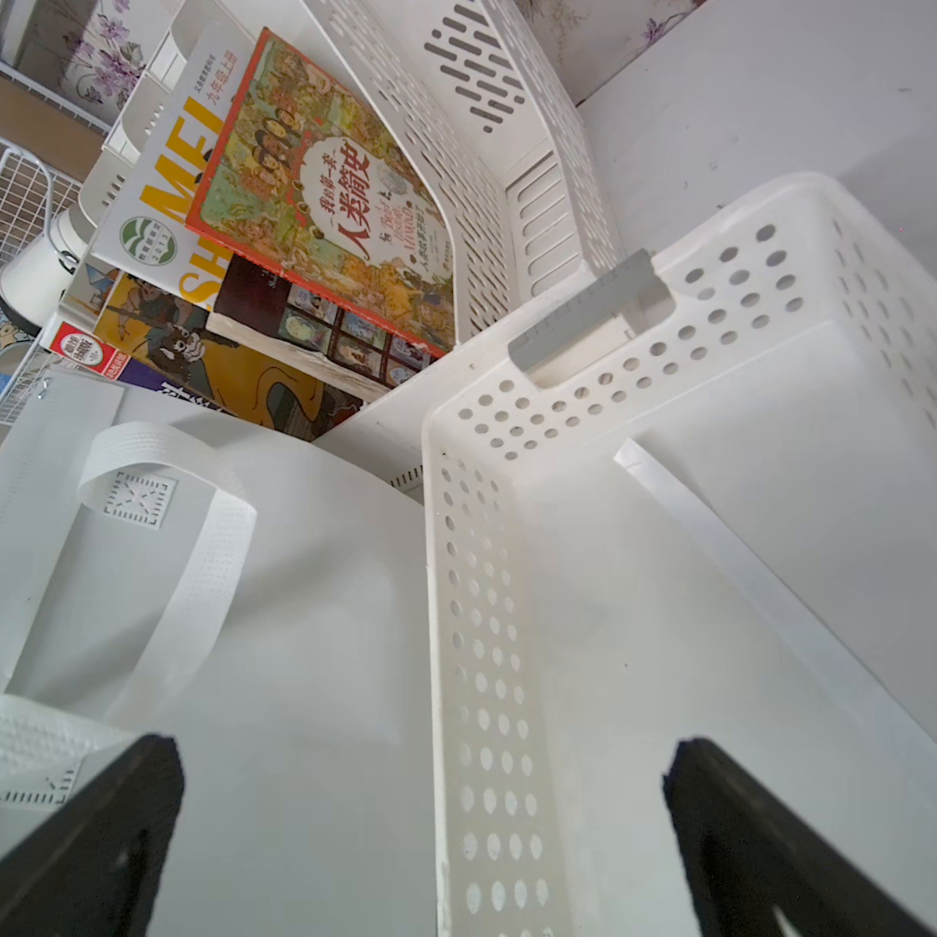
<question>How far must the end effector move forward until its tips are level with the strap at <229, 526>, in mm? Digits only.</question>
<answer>158</answer>
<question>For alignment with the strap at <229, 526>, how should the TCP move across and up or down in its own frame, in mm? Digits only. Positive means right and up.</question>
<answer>(-93, -54)</answer>
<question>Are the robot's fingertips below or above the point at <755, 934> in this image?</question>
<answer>above</answer>
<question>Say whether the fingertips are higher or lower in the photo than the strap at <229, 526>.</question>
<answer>lower</answer>
